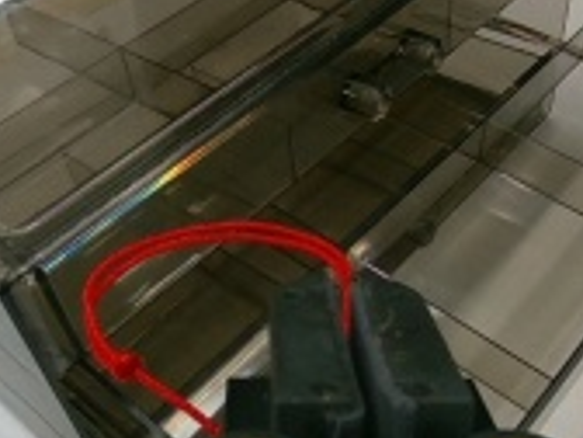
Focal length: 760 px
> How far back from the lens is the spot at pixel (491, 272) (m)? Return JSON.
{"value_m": 0.270}
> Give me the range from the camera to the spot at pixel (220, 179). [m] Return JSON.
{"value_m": 0.177}
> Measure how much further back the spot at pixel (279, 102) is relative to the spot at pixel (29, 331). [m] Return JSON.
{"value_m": 0.035}
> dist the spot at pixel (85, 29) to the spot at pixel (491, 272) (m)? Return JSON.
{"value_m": 0.160}
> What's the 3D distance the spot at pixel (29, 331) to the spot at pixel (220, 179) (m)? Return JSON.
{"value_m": 0.055}
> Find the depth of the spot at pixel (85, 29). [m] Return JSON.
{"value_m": 0.239}
